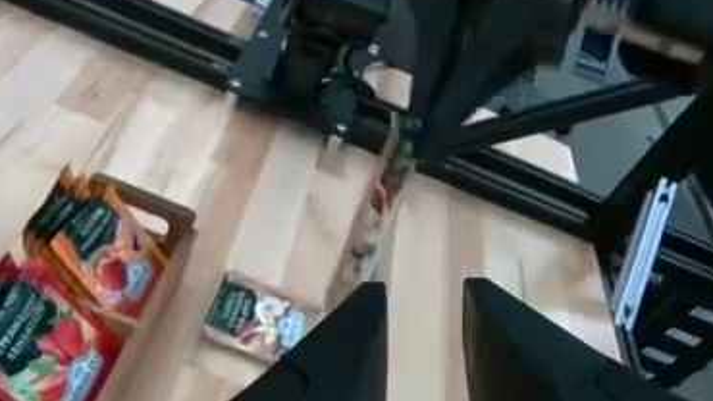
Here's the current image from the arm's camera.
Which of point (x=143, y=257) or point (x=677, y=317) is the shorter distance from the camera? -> Point (x=143, y=257)
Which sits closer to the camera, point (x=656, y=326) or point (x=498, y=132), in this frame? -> Point (x=498, y=132)
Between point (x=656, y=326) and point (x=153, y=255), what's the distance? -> Around 606 millimetres
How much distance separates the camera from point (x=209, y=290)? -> Around 443 millimetres
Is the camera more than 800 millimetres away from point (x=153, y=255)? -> No
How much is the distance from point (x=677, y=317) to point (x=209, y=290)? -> Around 567 millimetres
